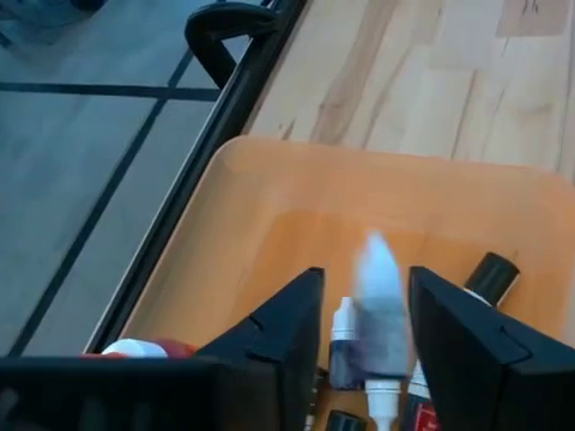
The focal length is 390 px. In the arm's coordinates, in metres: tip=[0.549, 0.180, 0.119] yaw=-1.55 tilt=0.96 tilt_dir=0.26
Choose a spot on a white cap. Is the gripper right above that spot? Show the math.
White cap: pixel (381, 389)
Spot straight below the gripper: (423, 366)
Gap right in the picture ~ -0.019 m
Gap up in the picture ~ -0.013 m
Picture right, in the arm's axes = (cos(yaw), sin(yaw)) = (cos(-1.55), sin(-1.55)) = (0.021, -1.000)
Picture up, in the arm's axes = (-sin(yaw), cos(yaw)) = (1.000, 0.021)
Move = gap right * picture right + gap up * picture up = -0.019 * (0.021, -1.000) + (-0.013) * (1.000, 0.021) = (-0.013, 0.019) m
Goal = tip + move = (0.549, 0.180) + (-0.013, 0.019) = (0.536, 0.199) m
Distance to move = sqrt((-0.013)**2 + 0.019**2) = 0.023 m
Lined up (within 0.02 m)? 0.023 >= 0.02, so no
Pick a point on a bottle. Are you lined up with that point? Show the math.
Bottle: pixel (344, 376)
Spot straight below the gripper: (423, 366)
Gap right in the picture ~ -0.037 m
Gap up in the picture ~ -0.005 m
Picture right, in the arm's axes = (cos(yaw), sin(yaw)) = (cos(-1.55), sin(-1.55)) = (0.021, -1.000)
Picture up, in the arm's axes = (-sin(yaw), cos(yaw)) = (1.000, 0.021)
Move = gap right * picture right + gap up * picture up = -0.037 * (0.021, -1.000) + (-0.005) * (1.000, 0.021) = (-0.006, 0.037) m
Goal = tip + move = (0.549, 0.180) + (-0.006, 0.037) = (0.543, 0.217) m
Distance to move = sqrt((-0.006)**2 + 0.037**2) = 0.037 m
Lined up (within 0.02 m)? 0.037 >= 0.02, so no
